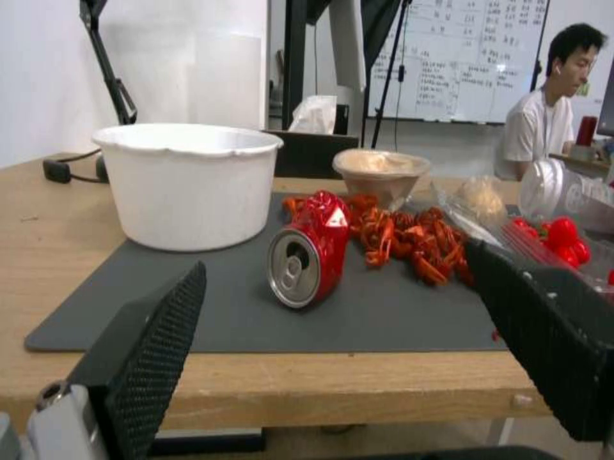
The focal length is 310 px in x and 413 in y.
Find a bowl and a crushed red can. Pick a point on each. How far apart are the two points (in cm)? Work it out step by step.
Bowl: pixel (384, 174), depth ≈ 43.4 cm
Crushed red can: pixel (307, 250), depth ≈ 26.3 cm
Gap in the image plane ≈ 13.0 cm
Depth gap = 43.4 - 26.3 = 17.1 cm
Distance = √(gap in the image plane² + depth gap²) = √(13.0² + 17.1²) = 21.5 cm
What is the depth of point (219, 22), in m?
0.72
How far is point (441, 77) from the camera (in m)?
2.56
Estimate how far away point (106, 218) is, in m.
0.42
